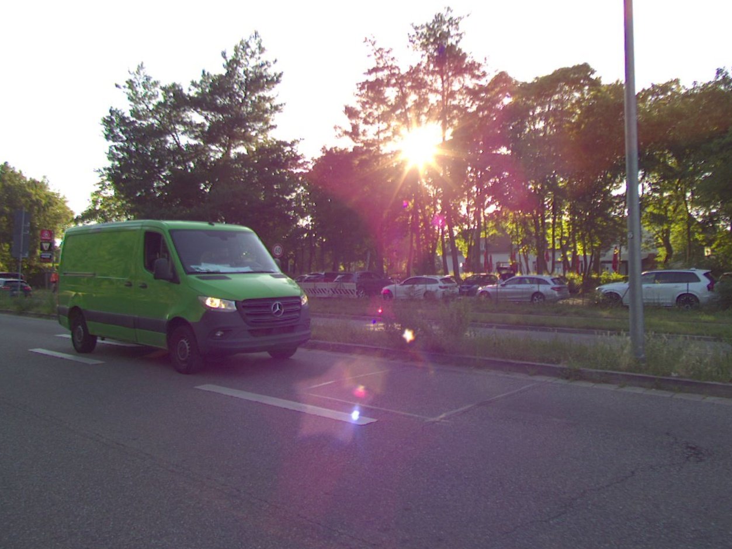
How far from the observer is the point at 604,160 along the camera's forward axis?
119 feet

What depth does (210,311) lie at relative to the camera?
344 inches

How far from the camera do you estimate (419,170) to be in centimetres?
4215

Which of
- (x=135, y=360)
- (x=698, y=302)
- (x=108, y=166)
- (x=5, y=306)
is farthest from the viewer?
(x=108, y=166)

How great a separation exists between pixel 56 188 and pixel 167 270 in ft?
233

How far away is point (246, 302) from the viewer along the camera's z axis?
29.8 feet

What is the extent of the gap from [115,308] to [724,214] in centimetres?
2959

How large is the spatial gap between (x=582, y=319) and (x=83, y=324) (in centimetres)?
1416

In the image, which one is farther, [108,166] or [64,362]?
[108,166]

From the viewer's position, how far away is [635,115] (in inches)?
307

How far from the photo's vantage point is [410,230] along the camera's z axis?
2019 inches

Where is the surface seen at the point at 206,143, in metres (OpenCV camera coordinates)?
(-8.93, -7.18, 32.90)

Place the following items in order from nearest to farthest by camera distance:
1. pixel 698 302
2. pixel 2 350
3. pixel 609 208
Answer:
1. pixel 2 350
2. pixel 698 302
3. pixel 609 208

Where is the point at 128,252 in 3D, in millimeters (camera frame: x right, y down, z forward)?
(-4088, -376, 10178)

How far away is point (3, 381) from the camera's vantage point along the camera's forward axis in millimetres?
8202

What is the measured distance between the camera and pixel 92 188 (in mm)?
46628

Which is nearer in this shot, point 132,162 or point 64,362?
point 64,362

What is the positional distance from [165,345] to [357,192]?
133 ft

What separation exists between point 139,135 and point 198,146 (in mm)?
3209

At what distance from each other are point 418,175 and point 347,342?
104 feet

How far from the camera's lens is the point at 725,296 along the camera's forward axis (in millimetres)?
21671

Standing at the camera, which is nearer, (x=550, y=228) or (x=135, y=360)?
(x=135, y=360)

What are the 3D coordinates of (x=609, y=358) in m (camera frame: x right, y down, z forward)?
(3.13, 1.05, 7.42)
